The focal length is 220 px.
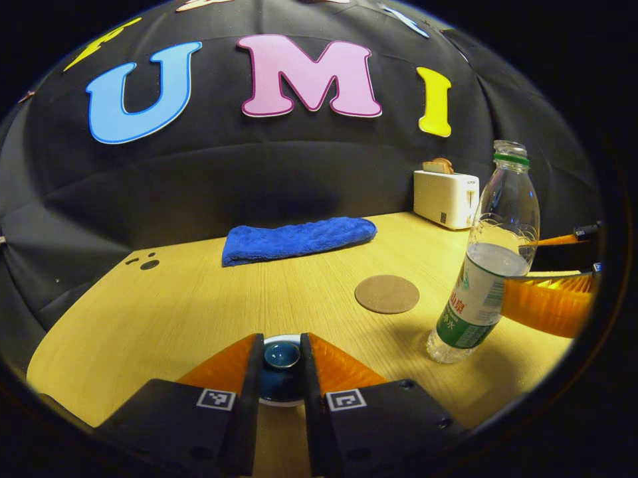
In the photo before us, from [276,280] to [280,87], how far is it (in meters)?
0.48

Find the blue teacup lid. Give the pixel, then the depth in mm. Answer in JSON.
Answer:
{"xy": [281, 362], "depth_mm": 105}

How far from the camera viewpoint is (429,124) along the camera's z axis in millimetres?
500

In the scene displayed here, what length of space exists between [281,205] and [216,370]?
0.49m

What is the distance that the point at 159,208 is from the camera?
1.398 feet

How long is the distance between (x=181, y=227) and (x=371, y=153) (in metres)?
0.57

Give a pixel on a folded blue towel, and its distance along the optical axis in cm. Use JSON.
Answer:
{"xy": [297, 239], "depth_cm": 48.0}

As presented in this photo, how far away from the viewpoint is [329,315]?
25.2 cm

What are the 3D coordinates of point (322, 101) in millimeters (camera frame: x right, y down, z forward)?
(30, -379, 413)

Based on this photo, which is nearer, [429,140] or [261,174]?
[261,174]

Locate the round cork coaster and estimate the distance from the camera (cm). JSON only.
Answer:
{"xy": [387, 294], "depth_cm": 28.0}

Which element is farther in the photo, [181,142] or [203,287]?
[181,142]

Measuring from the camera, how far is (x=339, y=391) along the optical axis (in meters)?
0.07

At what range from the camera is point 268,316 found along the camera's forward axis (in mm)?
252

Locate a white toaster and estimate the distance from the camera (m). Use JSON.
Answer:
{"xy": [443, 196], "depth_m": 0.483}

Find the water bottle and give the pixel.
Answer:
(486, 265)

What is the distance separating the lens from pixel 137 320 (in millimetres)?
206

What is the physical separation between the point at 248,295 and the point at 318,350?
0.22m

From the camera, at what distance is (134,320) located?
0.20 m

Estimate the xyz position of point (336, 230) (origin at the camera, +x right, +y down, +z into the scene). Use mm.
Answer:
(41, -23, 487)

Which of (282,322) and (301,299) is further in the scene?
(301,299)

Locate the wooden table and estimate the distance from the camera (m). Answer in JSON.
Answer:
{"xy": [197, 313], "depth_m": 0.249}

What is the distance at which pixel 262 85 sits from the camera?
0.35 m
